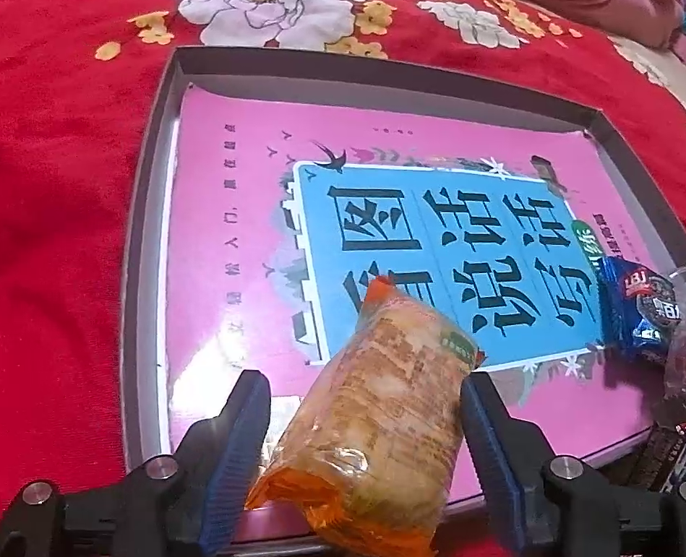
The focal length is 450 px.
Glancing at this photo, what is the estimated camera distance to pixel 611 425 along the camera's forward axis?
172 millimetres

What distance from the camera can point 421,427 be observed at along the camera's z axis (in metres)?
0.109

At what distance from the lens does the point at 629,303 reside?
192mm

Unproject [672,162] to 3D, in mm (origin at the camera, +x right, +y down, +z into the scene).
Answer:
(302, -106, 318)

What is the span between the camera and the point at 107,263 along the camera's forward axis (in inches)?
6.14

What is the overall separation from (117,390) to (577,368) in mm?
192

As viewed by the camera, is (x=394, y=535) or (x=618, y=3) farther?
(x=618, y=3)

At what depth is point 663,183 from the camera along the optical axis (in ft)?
0.960

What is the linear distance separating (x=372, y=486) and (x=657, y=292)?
0.632 feet

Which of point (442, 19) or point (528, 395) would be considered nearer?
point (528, 395)

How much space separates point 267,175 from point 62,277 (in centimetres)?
10.3

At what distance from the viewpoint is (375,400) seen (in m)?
0.110

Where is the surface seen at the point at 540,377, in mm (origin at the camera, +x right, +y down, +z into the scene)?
(85, 44, 178)

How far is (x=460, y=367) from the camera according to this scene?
12.9 centimetres

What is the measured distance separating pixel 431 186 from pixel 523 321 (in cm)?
8.4

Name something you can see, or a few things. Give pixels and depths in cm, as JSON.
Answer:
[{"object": "pink book cover", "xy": [232, 235], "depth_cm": 18.1}, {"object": "shallow grey tray", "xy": [140, 278], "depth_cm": 14.3}, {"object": "orange cracker packet", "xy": [385, 413], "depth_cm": 10.8}, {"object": "blue wrapped biscuit", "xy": [637, 314], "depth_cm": 18.4}]

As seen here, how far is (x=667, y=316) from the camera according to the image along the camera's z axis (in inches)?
7.32
